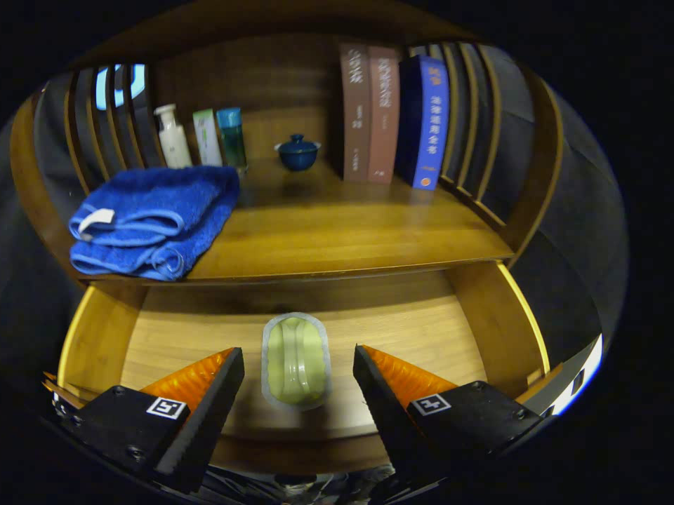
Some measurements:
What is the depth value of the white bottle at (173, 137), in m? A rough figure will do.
about 0.25 m
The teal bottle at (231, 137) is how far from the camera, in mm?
about 287 mm
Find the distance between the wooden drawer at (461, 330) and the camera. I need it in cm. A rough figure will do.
about 26 cm
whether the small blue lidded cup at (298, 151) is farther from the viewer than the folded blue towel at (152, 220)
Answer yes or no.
yes
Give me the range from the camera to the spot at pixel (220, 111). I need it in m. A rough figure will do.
about 0.25 m
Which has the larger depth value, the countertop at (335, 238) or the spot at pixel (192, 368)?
the countertop at (335, 238)
